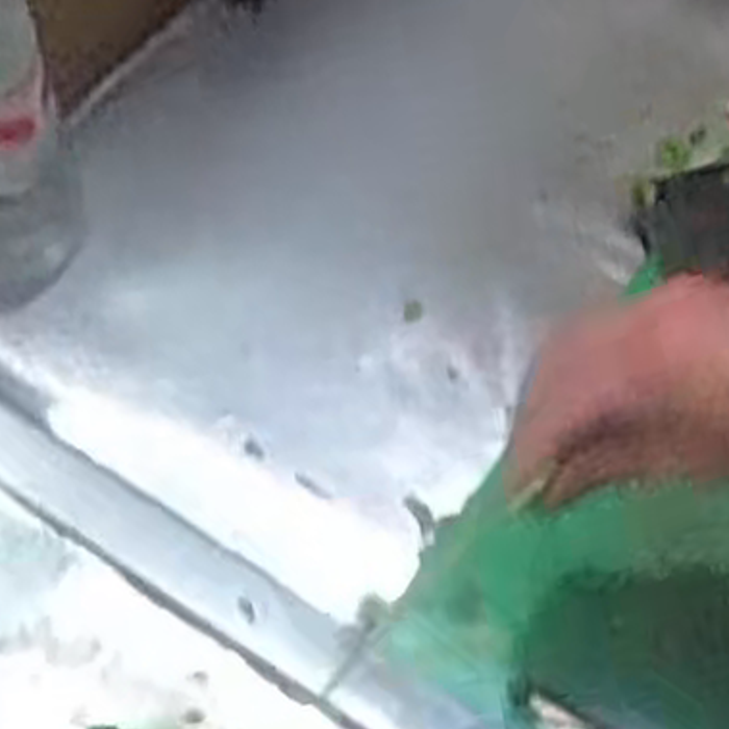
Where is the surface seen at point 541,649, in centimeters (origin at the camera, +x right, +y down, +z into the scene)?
(8.3, 13.2, 70.6)

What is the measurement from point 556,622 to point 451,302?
0.653ft

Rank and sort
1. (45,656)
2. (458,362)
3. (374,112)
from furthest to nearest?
(374,112) → (458,362) → (45,656)

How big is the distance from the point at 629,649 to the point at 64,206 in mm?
374

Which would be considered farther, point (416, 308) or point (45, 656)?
point (416, 308)

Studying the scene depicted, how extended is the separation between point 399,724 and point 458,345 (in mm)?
237

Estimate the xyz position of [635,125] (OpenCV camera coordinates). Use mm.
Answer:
(162, -142, 870)

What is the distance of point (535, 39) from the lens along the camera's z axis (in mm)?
995

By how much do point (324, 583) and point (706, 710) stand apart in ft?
0.693

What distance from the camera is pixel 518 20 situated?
3.194 ft

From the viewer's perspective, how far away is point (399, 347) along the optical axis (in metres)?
0.817

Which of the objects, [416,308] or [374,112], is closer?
[416,308]

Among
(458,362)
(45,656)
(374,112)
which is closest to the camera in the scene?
(45,656)

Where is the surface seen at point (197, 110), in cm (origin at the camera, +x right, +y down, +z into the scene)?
(-9.9, -15.0, 88.6)

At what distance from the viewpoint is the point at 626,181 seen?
0.850 m

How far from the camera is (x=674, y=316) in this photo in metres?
0.532

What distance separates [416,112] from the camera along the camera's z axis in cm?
90.6

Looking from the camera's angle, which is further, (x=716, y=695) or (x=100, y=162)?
(x=100, y=162)

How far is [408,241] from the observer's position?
0.846 meters

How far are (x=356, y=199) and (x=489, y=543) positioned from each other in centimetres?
24.0

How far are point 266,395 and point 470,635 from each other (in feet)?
0.587

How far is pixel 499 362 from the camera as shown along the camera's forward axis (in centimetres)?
80.3

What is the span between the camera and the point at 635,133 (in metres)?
0.869
